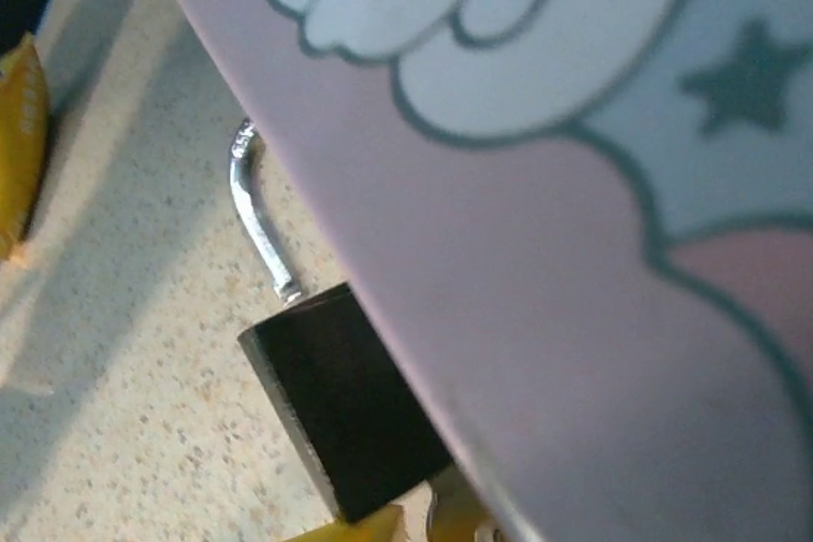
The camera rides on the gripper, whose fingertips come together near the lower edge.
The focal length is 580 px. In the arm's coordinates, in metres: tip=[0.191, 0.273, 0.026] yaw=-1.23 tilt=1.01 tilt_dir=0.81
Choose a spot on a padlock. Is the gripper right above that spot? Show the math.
Padlock: at (342, 406)
Going straight down, the gripper lands at: (464, 536)
Gap right in the picture ≈ 0.004 m
Gap up in the picture ≈ 0.014 m
Picture right, in the arm's axes = (cos(yaw), sin(yaw)) = (cos(-1.23), sin(-1.23)) = (0.334, -0.942)
Picture up, in the arm's axes = (-sin(yaw), cos(yaw)) = (0.942, 0.334)
Move = gap right × picture right + gap up × picture up = 0.004 × (0.334, -0.942) + 0.014 × (0.942, 0.334) = (0.015, 0.001) m
New position = tip + move = (0.191, 0.273) + (0.015, 0.001) = (0.206, 0.274) m
Length of the move = √(0.015² + 0.001²) = 0.015 m
Lined up (within 0.02 m)? 0.015 < 0.02, so yes
